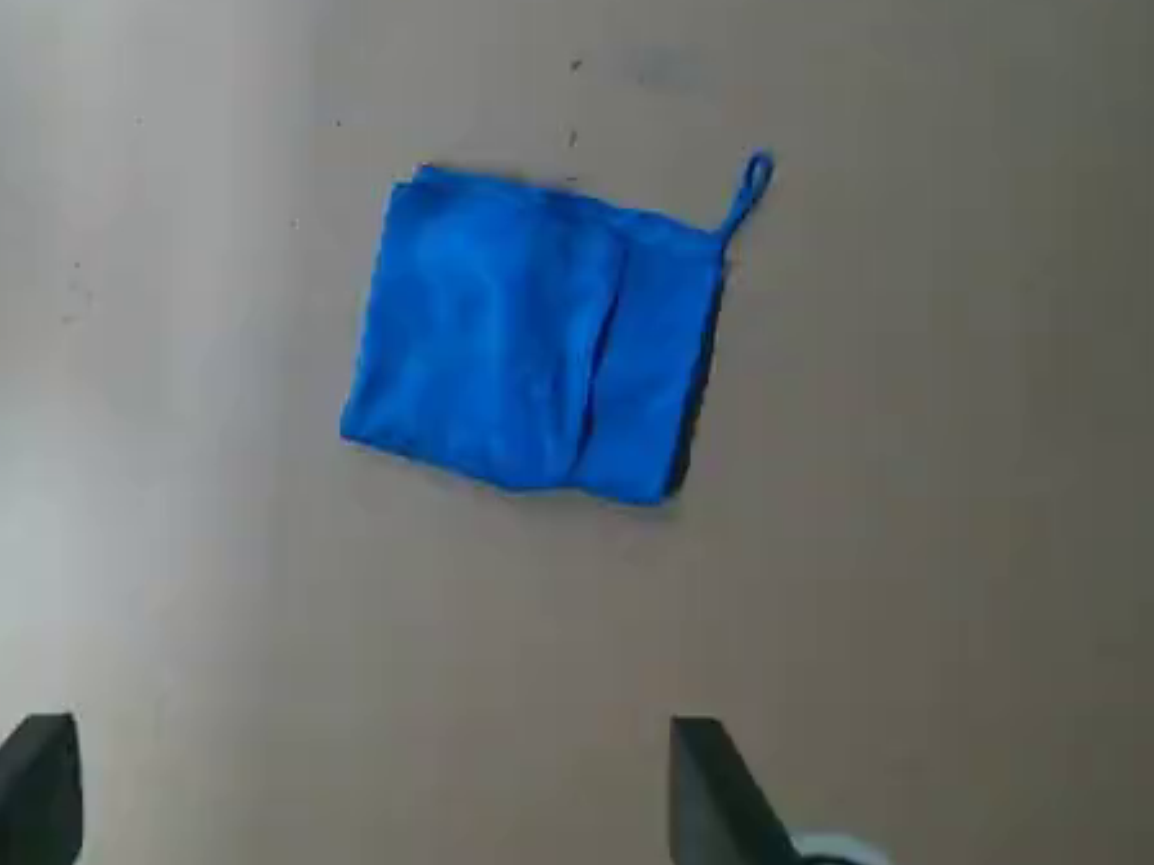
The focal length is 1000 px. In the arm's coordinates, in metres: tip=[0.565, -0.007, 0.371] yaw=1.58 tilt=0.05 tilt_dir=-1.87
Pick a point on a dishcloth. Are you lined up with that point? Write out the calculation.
Dishcloth: pixel (542, 335)
Spot straight below the gripper: (452, 415)
Offset right in the picture ≈ 0.044 m
Offset up in the picture ≈ 0.040 m
Picture right, in the arm's axes = (cos(yaw), sin(yaw)) = (cos(1.58), sin(1.58)) = (-0.009, 1.000)
Picture up, in the arm's axes = (-sin(yaw), cos(yaw)) = (-1.000, -0.009)
Move = offset right × picture right + offset up × picture up = 0.044 × (-0.009, 1.000) + 0.040 × (-1.000, -0.009) = (-0.040, 0.044) m
Target = tip + move = (0.565, -0.007) + (-0.040, 0.044) = (0.525, 0.037) m
Length of the move = √((-0.040)² + 0.044²) = 0.059 m
Lined up (within 0.02 m)? 0.059 ≥ 0.02, so no
